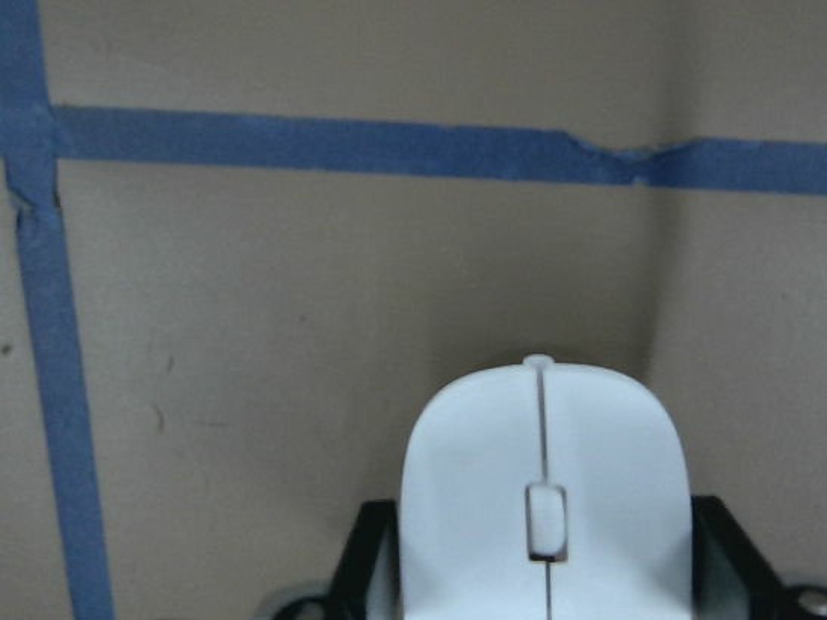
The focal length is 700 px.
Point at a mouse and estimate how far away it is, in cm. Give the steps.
Pixel: (546, 504)
Endpoints: (401, 498), (690, 498)
Span in pixels = 690 - 401 = 289 px
Real span ≈ 5.5 cm
Depth = focal length * real span / span in pixels = 700 * 5.5 / 289 = 13.3 cm
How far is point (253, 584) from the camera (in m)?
0.164
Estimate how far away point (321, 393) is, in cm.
15.0
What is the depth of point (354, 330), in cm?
14.5
